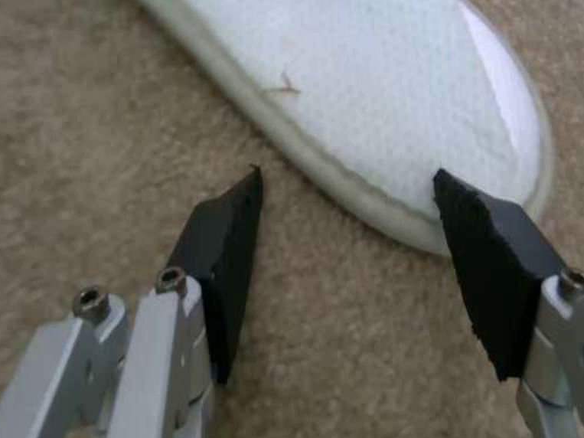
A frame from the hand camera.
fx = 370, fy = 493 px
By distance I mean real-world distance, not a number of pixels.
pixel (517, 428) / pixel (49, 299) distance = 14.8 cm
pixel (517, 428) distance to camera = 12.2 cm
depth reading for pixel (306, 115) = 13.5 cm
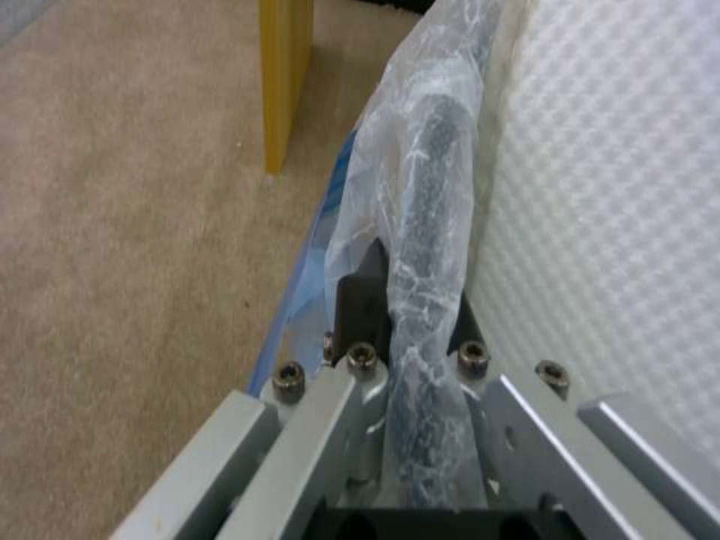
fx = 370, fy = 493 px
pixel (136, 225) / pixel (587, 329) distance = 54.4 cm
pixel (517, 217) distance to camera = 15.2 cm
depth reading for pixel (136, 225) = 50.8 cm
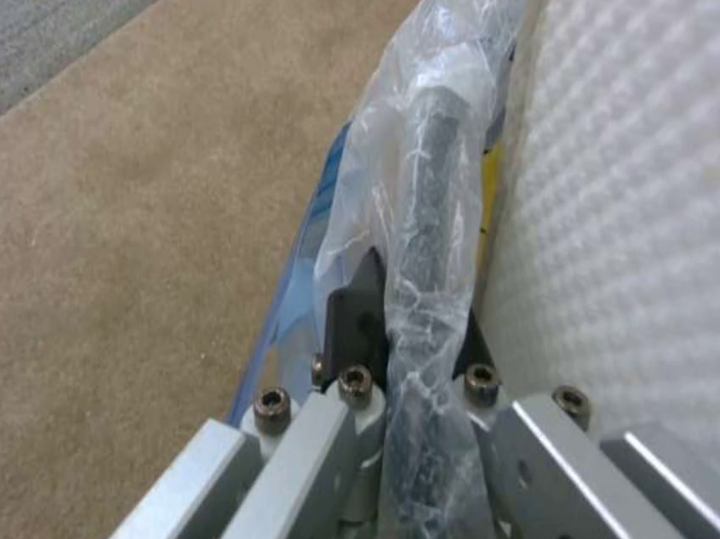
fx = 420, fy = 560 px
pixel (505, 21) / pixel (111, 394) distance = 37.3 cm
pixel (111, 394) distance to camera = 35.8 cm
depth reading for pixel (128, 102) = 54.0 cm
